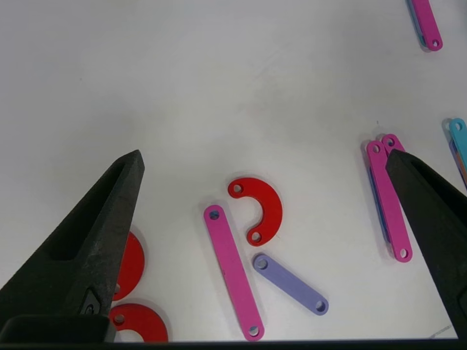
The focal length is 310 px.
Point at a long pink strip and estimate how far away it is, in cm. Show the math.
Position in the image: (376, 153)
Edges: (372, 141), (404, 262)
Size in pixels = sqrt((404 - 372)**2 + (262 - 141)**2) = 125 px
True size ~ 13.0 cm
Depth = focal length * true size / size in pixels = 310 * 13.0 / 125 = 32.2 cm
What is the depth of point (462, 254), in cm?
8.5
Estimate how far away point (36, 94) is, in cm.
29.9
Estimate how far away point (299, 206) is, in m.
0.322
